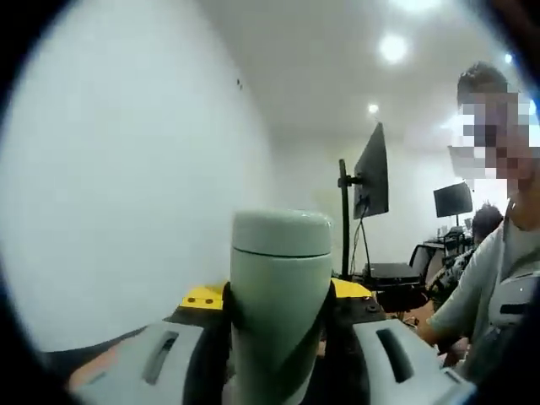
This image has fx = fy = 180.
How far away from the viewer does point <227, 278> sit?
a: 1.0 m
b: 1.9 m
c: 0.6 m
a

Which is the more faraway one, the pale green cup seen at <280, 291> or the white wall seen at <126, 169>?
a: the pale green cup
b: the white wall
b

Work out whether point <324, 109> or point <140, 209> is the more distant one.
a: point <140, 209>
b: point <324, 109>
b

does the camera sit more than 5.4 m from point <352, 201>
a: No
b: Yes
a

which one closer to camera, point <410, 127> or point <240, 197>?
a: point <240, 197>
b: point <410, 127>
a

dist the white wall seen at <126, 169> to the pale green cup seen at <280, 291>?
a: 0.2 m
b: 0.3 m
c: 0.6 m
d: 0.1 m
c

